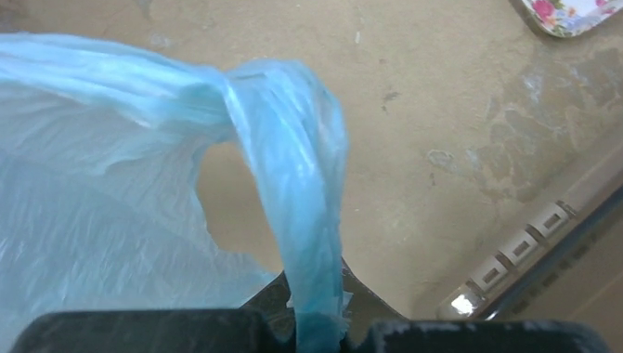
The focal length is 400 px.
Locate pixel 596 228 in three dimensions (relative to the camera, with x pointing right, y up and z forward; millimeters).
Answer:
(136, -25, 186)

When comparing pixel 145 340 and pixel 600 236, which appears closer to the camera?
pixel 145 340

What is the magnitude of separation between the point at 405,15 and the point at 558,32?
0.114 meters

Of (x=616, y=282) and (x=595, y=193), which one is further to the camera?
(x=595, y=193)

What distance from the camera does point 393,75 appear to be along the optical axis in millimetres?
313

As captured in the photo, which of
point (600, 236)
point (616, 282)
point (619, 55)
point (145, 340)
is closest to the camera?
point (145, 340)

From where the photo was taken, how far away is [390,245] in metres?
0.310

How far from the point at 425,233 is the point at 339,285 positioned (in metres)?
0.224

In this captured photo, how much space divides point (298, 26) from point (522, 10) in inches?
6.75

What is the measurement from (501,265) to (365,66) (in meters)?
0.186

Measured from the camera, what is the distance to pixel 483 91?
30.5 centimetres

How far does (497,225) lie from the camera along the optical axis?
0.988 feet

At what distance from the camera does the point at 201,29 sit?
33.0cm

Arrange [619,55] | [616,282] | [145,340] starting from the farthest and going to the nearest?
[619,55]
[616,282]
[145,340]

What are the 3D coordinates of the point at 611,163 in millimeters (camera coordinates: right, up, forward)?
(147, 7, 191)

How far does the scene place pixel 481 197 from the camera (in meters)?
0.303

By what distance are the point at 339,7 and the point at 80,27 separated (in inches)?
8.45

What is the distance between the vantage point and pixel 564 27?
297mm

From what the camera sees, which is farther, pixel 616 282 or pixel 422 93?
pixel 422 93

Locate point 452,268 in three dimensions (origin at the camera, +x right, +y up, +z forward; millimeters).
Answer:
(108, -71, 304)

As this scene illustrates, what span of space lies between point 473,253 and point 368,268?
3.22 inches

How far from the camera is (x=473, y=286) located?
0.194m

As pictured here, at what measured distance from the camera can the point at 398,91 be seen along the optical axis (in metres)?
0.312
